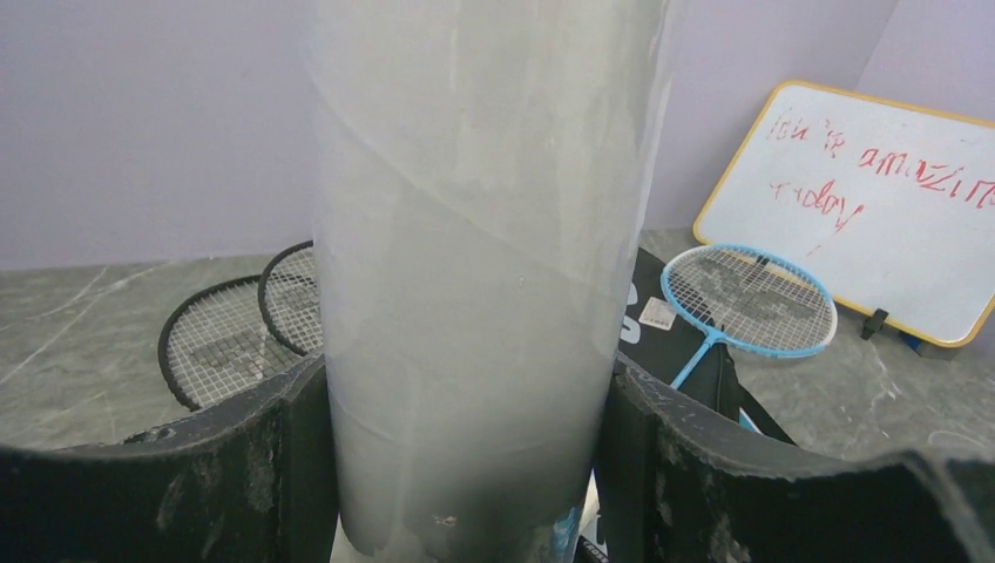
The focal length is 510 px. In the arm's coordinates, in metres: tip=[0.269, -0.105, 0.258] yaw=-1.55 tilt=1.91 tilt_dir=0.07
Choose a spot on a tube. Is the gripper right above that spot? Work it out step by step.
Tube: at (481, 270)
Spot straight below the gripper: below the image
Offset right in the image ≈ -0.003 m
Offset up in the image ≈ -0.056 m, ignoring height (the point only appears above the landing spot because of the viewpoint)
Image right, in the arm's axes = (cos(yaw), sin(yaw)) = (cos(-1.55), sin(-1.55)) = (0.021, -1.000)
Image up, in the arm's axes = (-sin(yaw), cos(yaw)) = (1.000, 0.021)
Move = offset right * image right + offset up * image up = -0.003 * (0.021, -1.000) + (-0.056) * (1.000, 0.021) = (-0.056, 0.002) m
Goal = tip + move = (0.269, -0.105) + (-0.056, 0.002) = (0.213, -0.103) m
Length of the move = sqrt((-0.056)^2 + 0.002^2) = 0.056 m
Lined up (within 0.02 m)? 0.056 >= 0.02, so no
